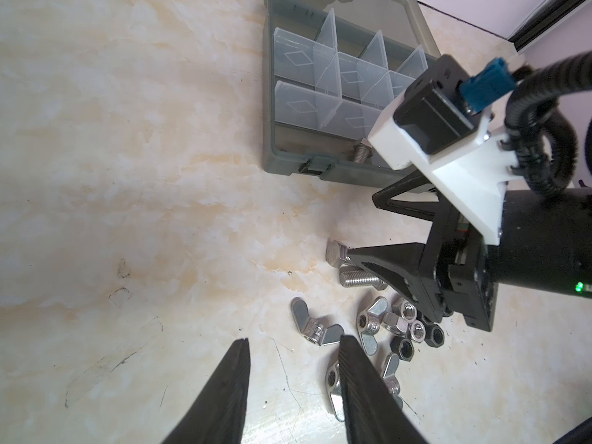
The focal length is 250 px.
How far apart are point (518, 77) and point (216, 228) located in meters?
0.222

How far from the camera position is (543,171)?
0.125 metres

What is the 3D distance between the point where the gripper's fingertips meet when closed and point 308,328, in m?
0.144

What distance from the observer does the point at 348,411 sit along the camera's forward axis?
0.273 ft

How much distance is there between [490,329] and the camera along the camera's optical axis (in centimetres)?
16.4

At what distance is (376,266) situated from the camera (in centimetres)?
21.4

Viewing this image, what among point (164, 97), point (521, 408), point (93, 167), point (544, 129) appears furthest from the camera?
point (521, 408)

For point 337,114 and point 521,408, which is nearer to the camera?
point 337,114

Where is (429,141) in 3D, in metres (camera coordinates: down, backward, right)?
(-0.039, -0.128, 0.069)

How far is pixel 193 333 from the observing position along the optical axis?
208 millimetres

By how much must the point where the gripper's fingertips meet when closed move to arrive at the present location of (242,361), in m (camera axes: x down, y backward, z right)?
(-0.004, 0.013, -0.015)

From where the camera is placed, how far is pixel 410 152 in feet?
0.444

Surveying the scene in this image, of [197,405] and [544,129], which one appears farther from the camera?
[544,129]

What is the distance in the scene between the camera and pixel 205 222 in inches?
9.13

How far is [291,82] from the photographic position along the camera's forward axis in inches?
12.15

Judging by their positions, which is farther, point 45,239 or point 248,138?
point 248,138

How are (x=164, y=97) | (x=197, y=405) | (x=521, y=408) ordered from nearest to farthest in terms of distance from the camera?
(x=197, y=405), (x=164, y=97), (x=521, y=408)

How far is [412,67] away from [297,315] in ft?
1.163

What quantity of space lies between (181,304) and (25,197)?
14.0 cm

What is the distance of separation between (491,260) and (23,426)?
0.308 metres

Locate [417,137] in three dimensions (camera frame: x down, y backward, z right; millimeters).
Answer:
(-41, -129, 64)

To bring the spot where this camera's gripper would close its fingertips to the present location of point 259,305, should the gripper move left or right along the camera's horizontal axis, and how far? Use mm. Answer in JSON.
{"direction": "left", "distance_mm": 32}

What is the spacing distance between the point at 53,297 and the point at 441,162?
0.269 meters

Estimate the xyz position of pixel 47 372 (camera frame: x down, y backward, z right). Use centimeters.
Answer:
(9.5, -17.0, -17.0)

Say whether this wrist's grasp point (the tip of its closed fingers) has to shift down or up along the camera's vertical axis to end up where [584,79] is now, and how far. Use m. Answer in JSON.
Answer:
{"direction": "up", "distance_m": 0.086}

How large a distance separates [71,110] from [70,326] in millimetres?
169

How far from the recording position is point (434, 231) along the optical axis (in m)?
0.161
